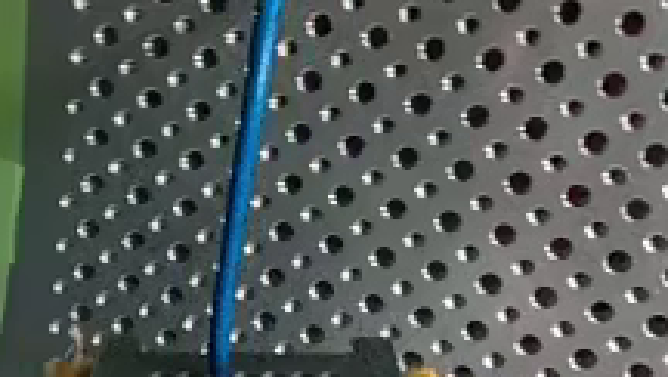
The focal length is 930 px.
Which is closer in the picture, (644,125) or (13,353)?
(644,125)

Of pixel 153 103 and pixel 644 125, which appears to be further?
pixel 153 103

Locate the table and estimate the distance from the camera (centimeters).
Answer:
[660, 177], 33.4 centimeters

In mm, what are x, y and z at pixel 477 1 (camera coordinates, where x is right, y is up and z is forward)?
(48, 62, 327)

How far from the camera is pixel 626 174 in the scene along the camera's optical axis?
0.335 m

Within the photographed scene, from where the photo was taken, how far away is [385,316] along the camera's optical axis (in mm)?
366

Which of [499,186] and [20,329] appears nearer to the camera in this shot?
[499,186]

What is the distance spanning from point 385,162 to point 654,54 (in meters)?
0.095

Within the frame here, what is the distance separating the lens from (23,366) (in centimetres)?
40.3

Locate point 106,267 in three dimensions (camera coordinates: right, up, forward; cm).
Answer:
(-9.5, -3.3, 38.1)

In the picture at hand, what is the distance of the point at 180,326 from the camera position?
15.11 inches

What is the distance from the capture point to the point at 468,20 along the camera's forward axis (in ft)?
1.090

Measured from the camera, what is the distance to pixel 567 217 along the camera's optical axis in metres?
0.343

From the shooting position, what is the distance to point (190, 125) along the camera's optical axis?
1.168 ft

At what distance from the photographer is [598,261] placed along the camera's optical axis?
345 millimetres

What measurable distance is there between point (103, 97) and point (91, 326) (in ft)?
0.331

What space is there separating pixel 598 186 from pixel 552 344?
2.48 inches

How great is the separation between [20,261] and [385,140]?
165 mm
